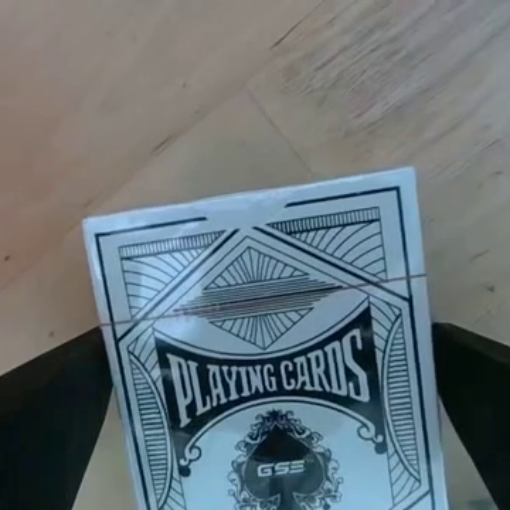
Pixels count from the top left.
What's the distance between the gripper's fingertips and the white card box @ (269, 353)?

approx 0.021 m

